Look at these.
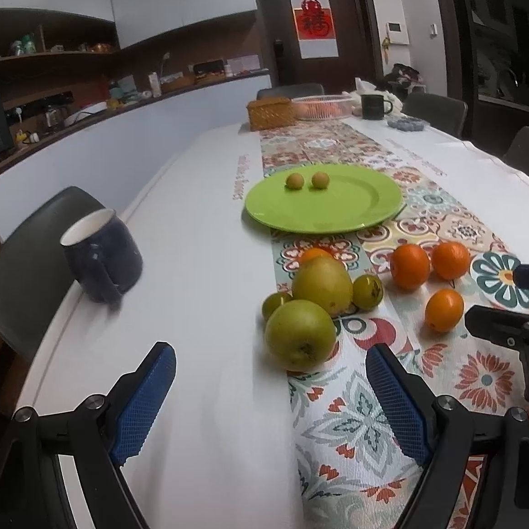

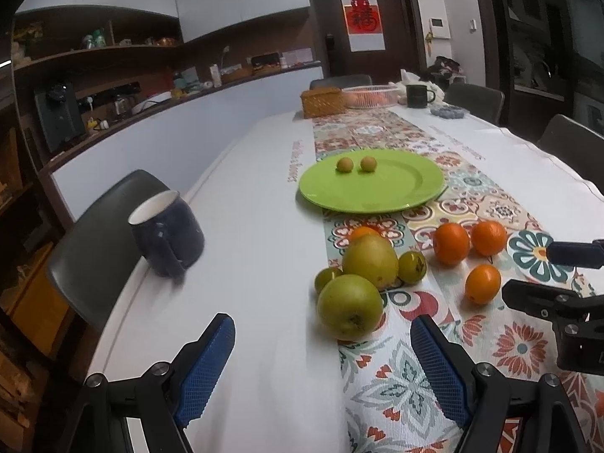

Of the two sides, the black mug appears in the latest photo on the left.
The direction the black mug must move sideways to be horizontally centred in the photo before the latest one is right.
